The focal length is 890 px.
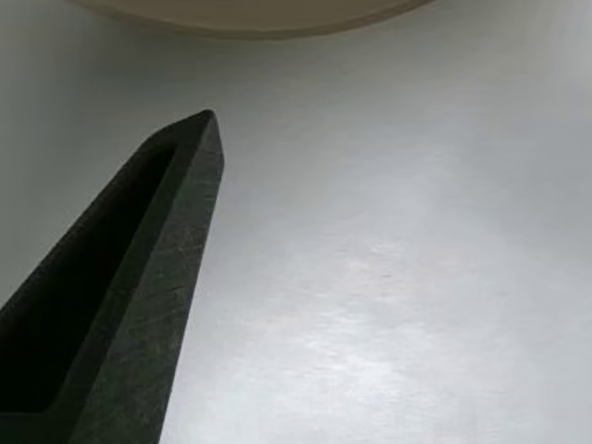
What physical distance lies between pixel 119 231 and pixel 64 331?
0.016m

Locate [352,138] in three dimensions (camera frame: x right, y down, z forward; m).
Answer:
(0.017, -0.025, 0.267)

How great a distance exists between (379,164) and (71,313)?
181mm

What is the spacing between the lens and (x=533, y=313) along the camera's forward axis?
0.918ft

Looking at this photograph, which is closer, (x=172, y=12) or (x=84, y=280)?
(x=84, y=280)

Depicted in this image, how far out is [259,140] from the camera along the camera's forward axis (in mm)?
266

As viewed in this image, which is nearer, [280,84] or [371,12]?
[371,12]

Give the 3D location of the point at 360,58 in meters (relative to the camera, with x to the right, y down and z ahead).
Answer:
(0.020, -0.049, 0.263)

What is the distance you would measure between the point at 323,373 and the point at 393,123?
0.080m

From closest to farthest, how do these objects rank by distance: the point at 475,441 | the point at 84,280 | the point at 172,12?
the point at 84,280 → the point at 172,12 → the point at 475,441

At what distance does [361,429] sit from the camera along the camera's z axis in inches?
11.20

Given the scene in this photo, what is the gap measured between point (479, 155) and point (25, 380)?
20.0cm

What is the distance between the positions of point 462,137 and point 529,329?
0.218 feet

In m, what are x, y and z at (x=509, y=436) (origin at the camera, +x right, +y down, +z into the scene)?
(0.070, 0.070, 0.287)

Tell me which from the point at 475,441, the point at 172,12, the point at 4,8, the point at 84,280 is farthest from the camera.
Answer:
the point at 475,441

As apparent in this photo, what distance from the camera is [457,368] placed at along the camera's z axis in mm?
282

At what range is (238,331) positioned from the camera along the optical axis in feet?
0.909

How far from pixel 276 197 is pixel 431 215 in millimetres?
47

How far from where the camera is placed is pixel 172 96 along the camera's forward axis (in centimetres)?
26.3

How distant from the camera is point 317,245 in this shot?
0.273 meters

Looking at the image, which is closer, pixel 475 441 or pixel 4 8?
pixel 4 8

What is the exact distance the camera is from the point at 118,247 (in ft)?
0.345

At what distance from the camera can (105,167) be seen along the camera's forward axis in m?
0.266
